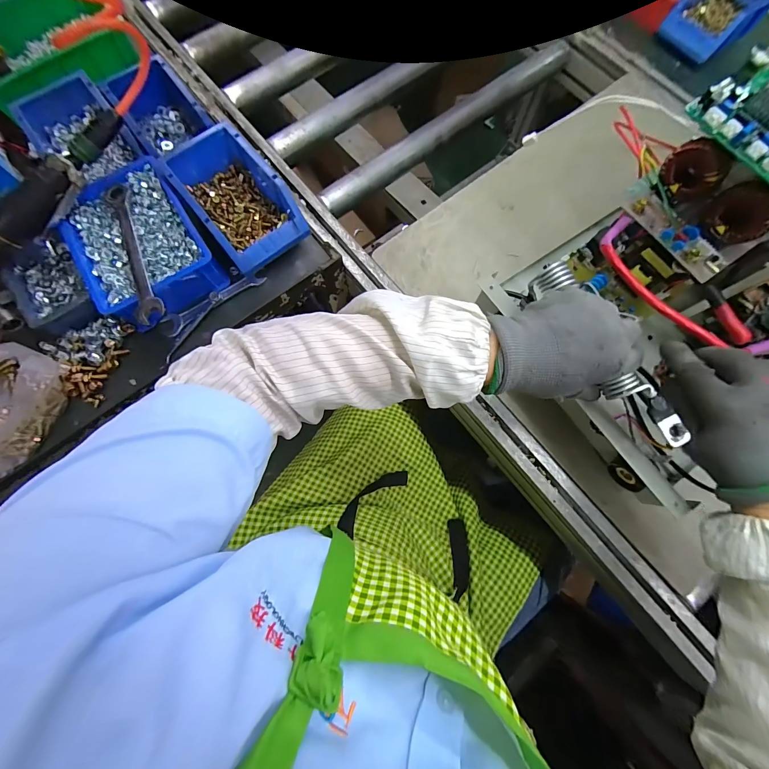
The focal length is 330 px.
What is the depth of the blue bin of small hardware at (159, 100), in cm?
50.7
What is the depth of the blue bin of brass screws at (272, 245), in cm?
46.4
